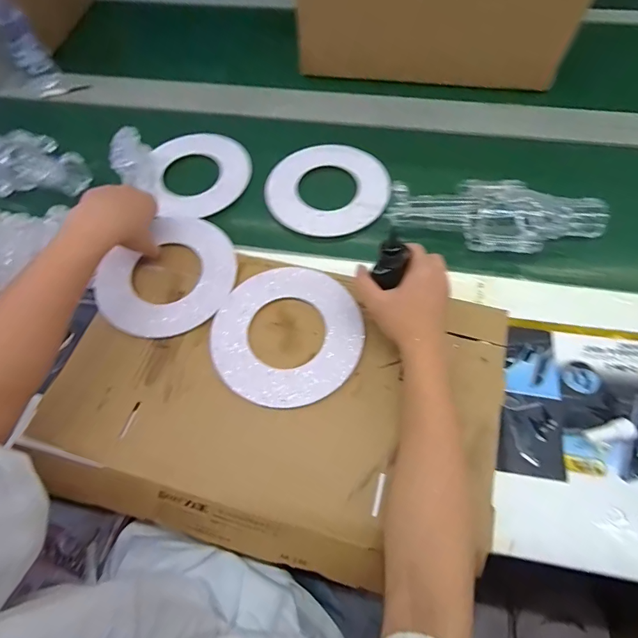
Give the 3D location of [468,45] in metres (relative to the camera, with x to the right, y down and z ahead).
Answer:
(0.287, -0.526, 0.762)

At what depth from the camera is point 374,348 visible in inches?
19.81

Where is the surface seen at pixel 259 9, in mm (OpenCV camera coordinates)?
(-161, -844, 1078)

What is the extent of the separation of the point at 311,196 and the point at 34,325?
414mm

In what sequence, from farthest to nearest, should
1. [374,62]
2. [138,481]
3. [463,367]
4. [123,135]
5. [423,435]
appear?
[374,62] → [123,135] → [463,367] → [138,481] → [423,435]

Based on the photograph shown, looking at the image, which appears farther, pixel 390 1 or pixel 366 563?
pixel 390 1

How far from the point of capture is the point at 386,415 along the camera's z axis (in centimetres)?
48.2

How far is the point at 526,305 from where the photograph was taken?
1.740 feet

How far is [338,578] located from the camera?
17.16 inches

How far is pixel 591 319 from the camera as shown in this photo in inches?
20.10

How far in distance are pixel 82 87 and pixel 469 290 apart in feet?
2.814

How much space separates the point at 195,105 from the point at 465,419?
2.628 feet

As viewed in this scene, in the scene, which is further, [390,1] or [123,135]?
[390,1]

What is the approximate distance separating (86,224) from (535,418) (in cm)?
54.3

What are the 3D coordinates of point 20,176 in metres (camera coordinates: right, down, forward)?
(-0.508, -0.243, 0.673)

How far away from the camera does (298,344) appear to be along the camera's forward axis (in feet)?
1.673

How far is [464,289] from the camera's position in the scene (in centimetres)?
55.1

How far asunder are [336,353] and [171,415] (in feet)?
0.707

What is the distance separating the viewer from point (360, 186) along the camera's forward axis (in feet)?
2.114

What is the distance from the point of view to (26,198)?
69.2 cm

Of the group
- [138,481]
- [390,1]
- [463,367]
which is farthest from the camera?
[390,1]

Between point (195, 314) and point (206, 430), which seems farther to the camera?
point (195, 314)

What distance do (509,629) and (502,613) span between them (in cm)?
3.1
